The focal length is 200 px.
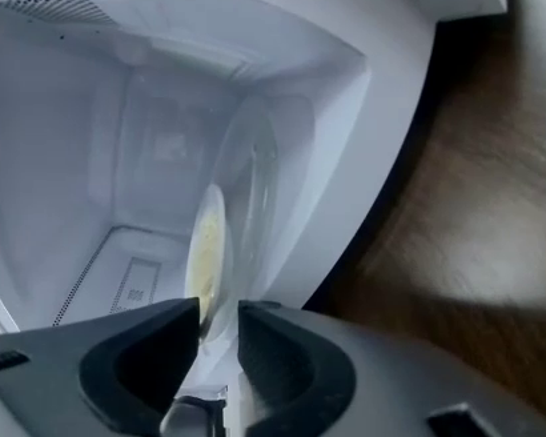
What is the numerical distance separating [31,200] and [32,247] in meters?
0.041

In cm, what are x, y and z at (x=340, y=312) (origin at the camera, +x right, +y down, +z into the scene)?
(4.2, 5.6, 12.0)

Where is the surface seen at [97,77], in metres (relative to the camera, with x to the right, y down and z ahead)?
(-0.170, -0.145, 0.124)

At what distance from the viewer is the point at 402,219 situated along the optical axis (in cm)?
9.7

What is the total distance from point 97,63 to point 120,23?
110 millimetres

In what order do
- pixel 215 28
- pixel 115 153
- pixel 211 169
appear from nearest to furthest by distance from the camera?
1. pixel 215 28
2. pixel 115 153
3. pixel 211 169

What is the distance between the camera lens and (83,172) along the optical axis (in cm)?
16.7

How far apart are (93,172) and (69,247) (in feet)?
0.350

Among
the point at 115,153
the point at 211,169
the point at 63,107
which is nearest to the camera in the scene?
the point at 63,107

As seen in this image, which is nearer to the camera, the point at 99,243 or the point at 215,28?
the point at 215,28

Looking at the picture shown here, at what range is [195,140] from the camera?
0.898ft

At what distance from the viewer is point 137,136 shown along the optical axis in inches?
9.28

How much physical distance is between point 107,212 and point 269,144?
0.296 meters

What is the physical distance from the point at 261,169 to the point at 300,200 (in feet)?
0.153

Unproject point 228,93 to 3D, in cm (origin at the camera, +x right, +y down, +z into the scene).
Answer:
(-5.5, -17.5, 24.6)

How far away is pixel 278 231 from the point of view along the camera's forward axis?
0.340ft

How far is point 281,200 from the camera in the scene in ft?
0.348

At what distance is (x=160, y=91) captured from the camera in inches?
8.44

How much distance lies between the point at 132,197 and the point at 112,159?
0.080 metres

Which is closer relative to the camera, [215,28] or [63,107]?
[215,28]

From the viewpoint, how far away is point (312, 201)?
0.086 m

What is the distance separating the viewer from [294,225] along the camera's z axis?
9.3cm
